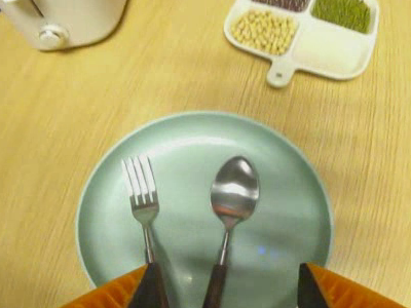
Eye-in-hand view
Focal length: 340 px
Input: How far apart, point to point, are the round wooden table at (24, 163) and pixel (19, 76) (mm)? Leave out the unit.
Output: 139
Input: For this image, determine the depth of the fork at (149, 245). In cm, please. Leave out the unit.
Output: 27.3
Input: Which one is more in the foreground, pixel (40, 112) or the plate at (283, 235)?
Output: plate at (283, 235)
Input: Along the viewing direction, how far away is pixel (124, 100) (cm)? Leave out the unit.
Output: 34.5
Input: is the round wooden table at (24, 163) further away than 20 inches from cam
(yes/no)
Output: No.
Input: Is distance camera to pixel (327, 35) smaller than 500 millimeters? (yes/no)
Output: Yes.
